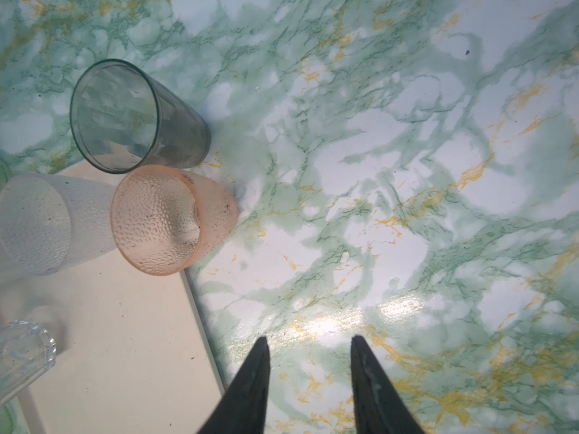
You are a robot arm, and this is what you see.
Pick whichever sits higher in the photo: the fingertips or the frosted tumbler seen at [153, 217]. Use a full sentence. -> The frosted tumbler seen at [153, 217] is higher in the photo.
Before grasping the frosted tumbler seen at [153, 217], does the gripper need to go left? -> yep
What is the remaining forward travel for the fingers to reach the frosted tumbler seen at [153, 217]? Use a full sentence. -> Ignoring sideways offset, the frosted tumbler seen at [153, 217] is ahead of the fingertips along the approach axis by 0.124 m.
